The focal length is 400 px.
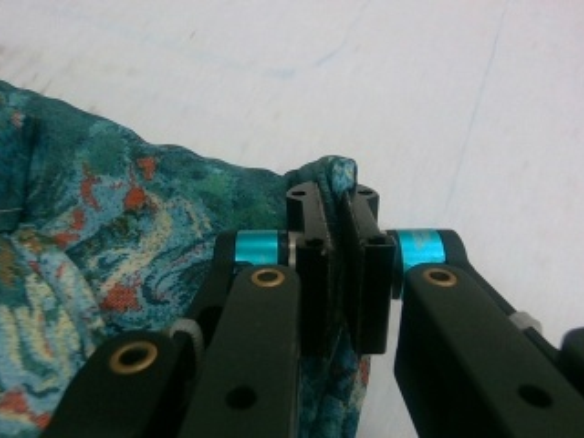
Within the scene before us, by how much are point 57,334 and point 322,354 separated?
0.219 feet

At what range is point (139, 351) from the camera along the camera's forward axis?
57 millimetres

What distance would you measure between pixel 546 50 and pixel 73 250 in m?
0.23

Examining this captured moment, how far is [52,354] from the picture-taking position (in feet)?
0.32

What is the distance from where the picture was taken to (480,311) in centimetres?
6.3

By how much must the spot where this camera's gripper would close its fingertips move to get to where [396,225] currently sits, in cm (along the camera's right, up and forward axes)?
(3.1, 0.4, 3.5)

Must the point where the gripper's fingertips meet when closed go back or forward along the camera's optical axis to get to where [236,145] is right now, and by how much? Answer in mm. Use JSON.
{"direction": "forward", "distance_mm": 55}

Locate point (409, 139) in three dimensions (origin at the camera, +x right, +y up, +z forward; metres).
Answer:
(0.050, 0.034, 0.170)

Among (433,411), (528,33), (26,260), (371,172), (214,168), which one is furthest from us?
(528,33)

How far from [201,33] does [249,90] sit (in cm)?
5.2

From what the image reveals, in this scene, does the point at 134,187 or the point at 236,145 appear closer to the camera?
the point at 134,187

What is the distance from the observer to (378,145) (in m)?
0.17

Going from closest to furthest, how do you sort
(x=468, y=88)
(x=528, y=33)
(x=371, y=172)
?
(x=371, y=172)
(x=468, y=88)
(x=528, y=33)

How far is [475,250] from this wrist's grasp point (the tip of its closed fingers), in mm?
65

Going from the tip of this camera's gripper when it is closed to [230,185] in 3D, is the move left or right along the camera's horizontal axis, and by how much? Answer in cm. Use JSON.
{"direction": "left", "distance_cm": 2.8}

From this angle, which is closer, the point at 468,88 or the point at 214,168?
the point at 214,168

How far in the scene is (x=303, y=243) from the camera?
8.6 cm

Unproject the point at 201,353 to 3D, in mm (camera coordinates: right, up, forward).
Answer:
(-15, -22, 65)

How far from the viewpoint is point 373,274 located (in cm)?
8.4

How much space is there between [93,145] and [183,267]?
67mm

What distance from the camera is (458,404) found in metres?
0.05

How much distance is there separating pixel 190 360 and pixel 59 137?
127 millimetres

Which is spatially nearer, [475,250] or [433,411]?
[433,411]

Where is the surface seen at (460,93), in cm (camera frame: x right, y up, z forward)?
(7.8, 5.8, 18.4)

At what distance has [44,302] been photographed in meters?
0.10

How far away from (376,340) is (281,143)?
102 millimetres

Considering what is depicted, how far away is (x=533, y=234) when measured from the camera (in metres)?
0.15
